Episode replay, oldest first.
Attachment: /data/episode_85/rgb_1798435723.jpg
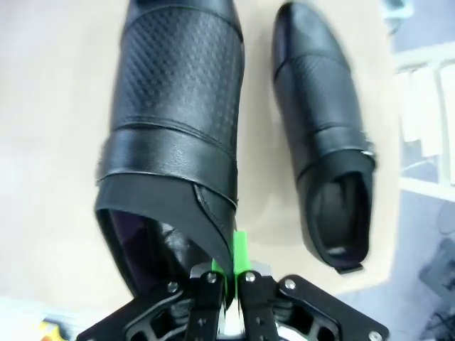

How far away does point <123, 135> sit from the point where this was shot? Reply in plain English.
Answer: Around 10.3 centimetres.
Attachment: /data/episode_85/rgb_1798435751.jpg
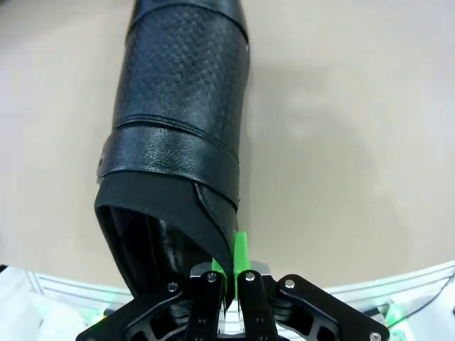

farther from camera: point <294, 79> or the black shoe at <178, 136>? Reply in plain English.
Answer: Looks like point <294, 79>.
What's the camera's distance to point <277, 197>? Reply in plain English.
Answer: Approximately 21.2 centimetres.
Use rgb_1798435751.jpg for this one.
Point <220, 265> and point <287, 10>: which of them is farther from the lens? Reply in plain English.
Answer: I think point <287, 10>.
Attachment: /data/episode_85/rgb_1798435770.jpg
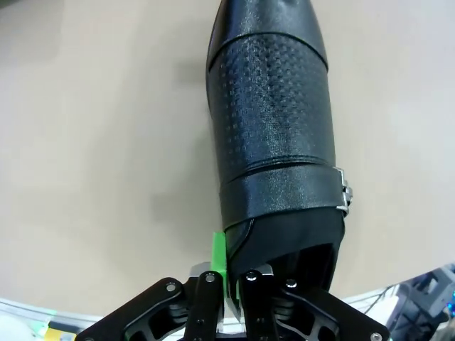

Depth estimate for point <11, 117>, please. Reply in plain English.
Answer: Roughly 17.2 centimetres.
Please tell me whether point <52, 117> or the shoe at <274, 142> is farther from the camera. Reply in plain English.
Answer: I'd go with point <52, 117>.
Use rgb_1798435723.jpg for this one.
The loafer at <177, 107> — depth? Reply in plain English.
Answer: About 10.5 centimetres.
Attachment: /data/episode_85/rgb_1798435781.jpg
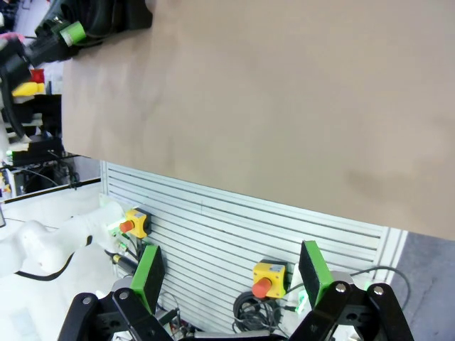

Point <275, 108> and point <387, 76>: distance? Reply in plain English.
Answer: 19.4 centimetres or so.
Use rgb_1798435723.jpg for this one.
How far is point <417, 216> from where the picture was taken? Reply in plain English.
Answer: About 121.8 centimetres from the camera.
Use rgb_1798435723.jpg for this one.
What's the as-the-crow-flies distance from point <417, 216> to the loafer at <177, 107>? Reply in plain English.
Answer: I get 160.6 centimetres.
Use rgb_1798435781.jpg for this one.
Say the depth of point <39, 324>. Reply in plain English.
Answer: Looks like 123.0 centimetres.
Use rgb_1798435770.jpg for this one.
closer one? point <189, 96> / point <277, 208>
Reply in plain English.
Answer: It's point <277, 208>.
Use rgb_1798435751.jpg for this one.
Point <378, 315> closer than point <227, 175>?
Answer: no
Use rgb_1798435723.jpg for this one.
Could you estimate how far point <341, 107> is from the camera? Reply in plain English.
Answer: I'd say 20.1 centimetres.
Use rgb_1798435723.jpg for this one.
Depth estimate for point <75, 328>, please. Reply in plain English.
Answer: Somewhere near 57.6 centimetres.
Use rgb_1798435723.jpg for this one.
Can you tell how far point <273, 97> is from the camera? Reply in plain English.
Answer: Roughly 26.5 centimetres.
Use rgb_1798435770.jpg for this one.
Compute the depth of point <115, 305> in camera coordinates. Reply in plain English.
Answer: The depth is 24.3 centimetres.
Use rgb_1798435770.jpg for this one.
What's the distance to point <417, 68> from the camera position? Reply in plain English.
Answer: Around 21.0 centimetres.
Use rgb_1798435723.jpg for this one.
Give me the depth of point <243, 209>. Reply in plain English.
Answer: Somewhere near 30.3 centimetres.
